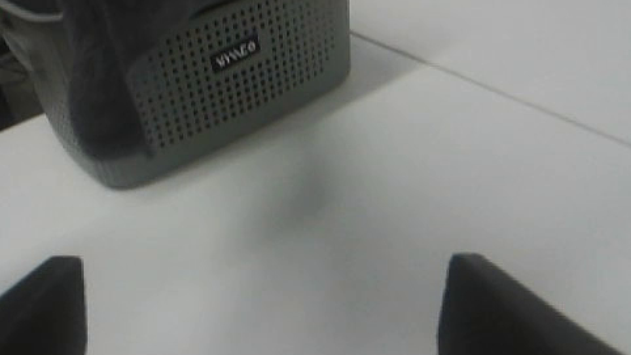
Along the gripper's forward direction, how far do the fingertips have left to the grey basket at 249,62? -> About 43.9 cm.
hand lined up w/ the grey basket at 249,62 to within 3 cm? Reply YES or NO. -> NO
